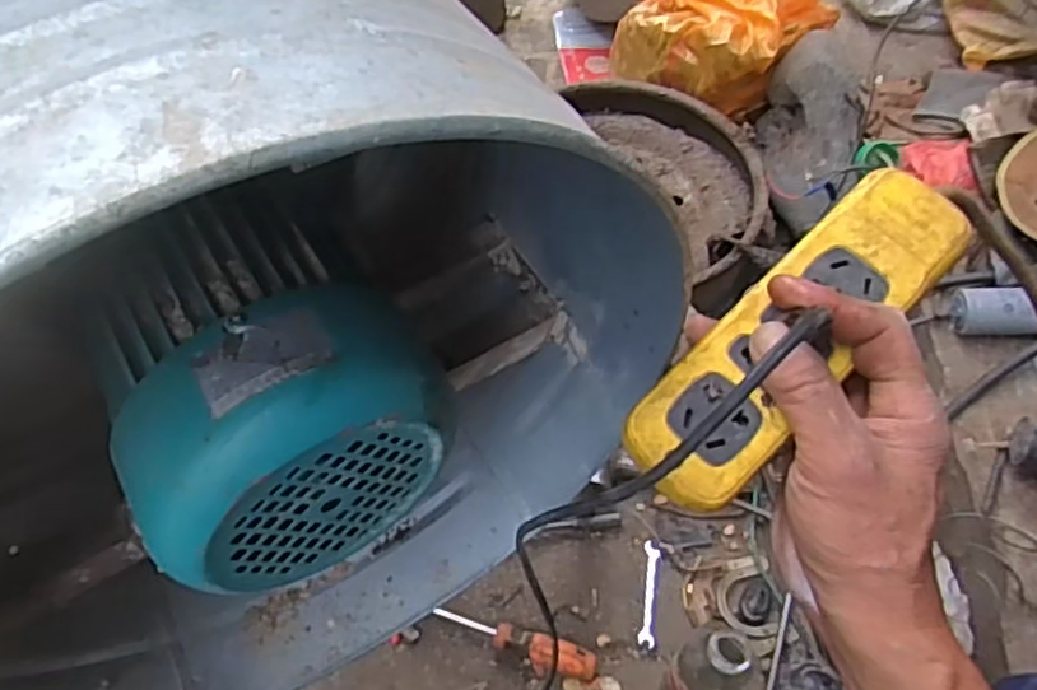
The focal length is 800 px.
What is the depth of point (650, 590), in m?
0.892
